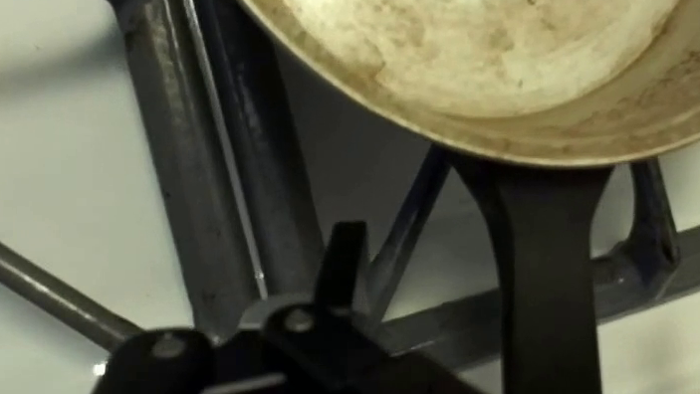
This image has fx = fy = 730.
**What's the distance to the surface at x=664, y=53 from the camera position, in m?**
0.18 meters

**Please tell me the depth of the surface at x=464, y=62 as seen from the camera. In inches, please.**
7 inches

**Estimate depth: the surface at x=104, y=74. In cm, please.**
23 centimeters

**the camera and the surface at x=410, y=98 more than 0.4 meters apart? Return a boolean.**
false

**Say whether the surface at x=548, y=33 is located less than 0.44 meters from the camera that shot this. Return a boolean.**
true

